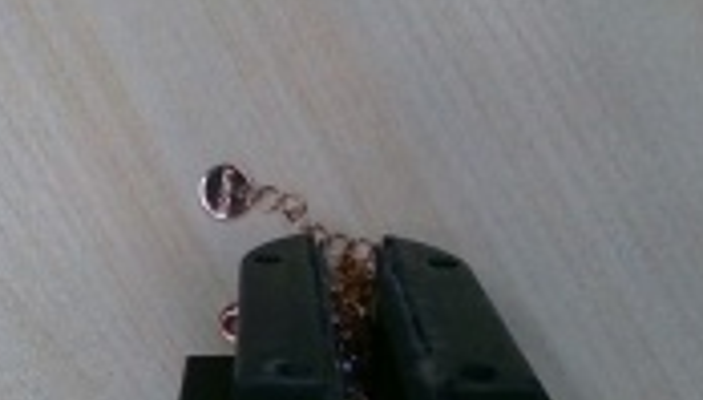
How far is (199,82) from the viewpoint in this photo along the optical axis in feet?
0.383

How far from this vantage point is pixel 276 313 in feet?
0.267

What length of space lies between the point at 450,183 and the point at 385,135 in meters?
0.011

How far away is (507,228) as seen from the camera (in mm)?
118

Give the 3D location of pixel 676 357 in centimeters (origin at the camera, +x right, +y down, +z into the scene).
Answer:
(4.2, 2.1, 11.8)

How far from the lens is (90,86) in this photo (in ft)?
0.379

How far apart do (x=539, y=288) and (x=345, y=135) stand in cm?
3.2

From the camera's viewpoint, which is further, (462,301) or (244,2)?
(244,2)

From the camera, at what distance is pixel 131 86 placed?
0.381 ft

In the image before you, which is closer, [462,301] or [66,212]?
[462,301]

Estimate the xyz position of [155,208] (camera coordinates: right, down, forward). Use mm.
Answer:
(-26, 1, 114)

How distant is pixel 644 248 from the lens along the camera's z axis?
119 millimetres

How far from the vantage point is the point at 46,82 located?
115 mm

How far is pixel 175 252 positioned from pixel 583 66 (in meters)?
0.059

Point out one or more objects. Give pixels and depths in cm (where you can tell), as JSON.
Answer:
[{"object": "small round tag", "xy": [224, 187], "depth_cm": 11.5}, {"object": "thin rose-gold chain", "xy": [353, 292]}]

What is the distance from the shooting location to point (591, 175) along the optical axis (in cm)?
12.0

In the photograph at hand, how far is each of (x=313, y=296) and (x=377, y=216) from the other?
0.034 meters
